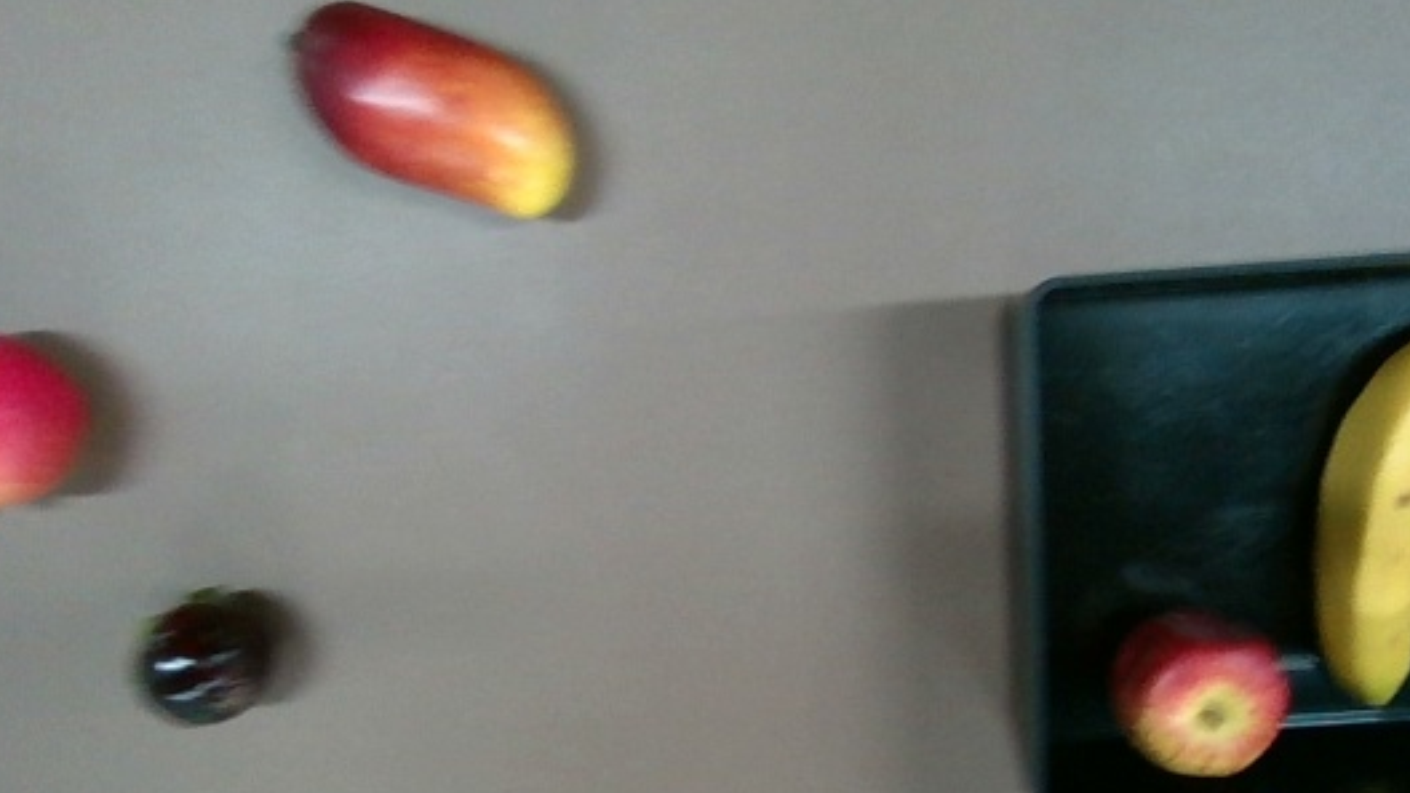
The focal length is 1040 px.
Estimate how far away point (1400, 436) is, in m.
0.44
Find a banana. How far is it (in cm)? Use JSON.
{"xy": [1395, 439], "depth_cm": 44.0}
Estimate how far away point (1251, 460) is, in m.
0.49
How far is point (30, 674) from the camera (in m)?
0.53
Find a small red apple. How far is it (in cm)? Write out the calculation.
Position in the image: (1197, 684)
Edges: (1162, 764), (1232, 623)
Apparent size = √((1232 - 1162)² + (764 - 623)²) = 157 px
True size ≈ 7.1 cm
Depth = focal length × true size / apparent size = 1040 × 7.1 / 157 = 47.0 cm
